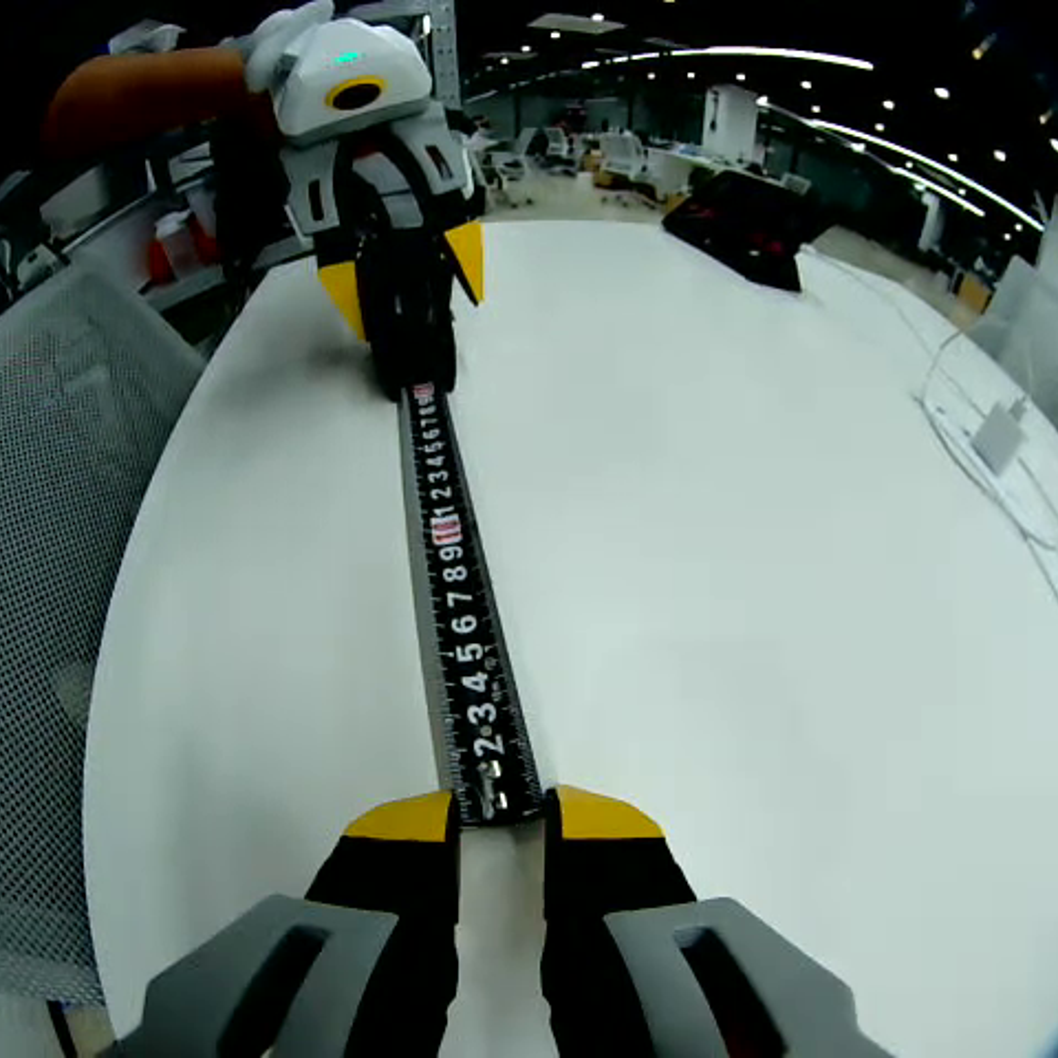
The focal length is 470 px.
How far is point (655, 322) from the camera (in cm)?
29.1
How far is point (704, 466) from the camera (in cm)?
20.5
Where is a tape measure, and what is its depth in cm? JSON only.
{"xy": [490, 770], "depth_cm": 12.0}
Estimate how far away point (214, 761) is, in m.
0.130
